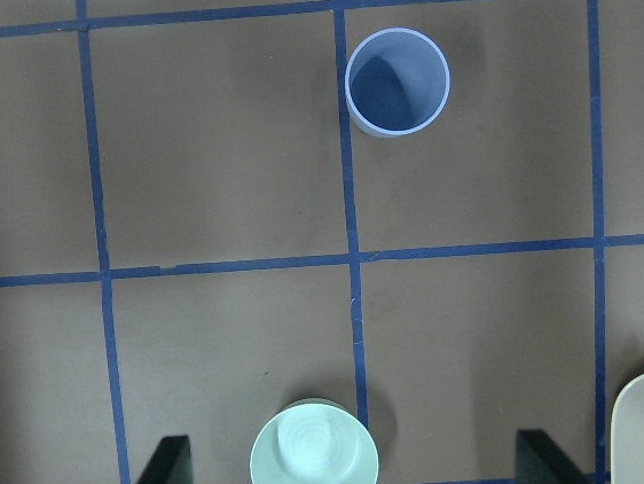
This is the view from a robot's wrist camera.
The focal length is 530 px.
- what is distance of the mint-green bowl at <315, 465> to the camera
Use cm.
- Depth: 53.5 cm.
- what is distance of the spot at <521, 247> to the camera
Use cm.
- Depth: 52.1 cm.
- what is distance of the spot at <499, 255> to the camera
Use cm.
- Depth: 52.2 cm.
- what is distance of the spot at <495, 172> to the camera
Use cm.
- Depth: 51.5 cm.
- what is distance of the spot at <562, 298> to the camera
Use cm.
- Depth: 52.6 cm.
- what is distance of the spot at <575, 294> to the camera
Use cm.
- Depth: 52.5 cm.
